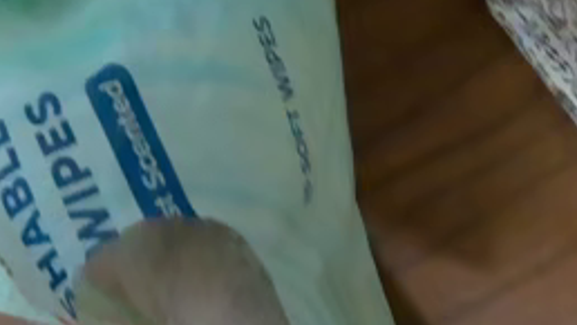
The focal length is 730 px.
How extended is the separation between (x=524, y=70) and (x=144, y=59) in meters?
0.06

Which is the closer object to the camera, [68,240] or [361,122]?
[68,240]

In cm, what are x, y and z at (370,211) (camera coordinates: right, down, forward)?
(1.3, 0.8, 11.7)

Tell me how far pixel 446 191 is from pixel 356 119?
19 mm

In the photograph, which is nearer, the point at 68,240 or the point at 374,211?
the point at 68,240

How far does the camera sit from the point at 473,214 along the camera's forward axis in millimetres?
117

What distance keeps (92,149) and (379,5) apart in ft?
0.17

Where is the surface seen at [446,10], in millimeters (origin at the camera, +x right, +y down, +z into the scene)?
(25, -24, 115)

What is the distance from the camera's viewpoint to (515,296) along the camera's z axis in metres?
0.12

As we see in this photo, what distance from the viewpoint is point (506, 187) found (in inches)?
4.62

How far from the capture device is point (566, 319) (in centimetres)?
11.9

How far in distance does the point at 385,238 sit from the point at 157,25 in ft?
0.17

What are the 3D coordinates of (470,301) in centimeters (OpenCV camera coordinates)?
(3.1, 2.3, 11.8)

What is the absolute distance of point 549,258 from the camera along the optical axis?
0.12 meters

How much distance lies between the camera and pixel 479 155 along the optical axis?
117mm

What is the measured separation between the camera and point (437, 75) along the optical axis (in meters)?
0.12

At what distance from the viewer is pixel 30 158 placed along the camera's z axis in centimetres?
8.7

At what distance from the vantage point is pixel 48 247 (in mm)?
87

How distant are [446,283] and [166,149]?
5.5 cm
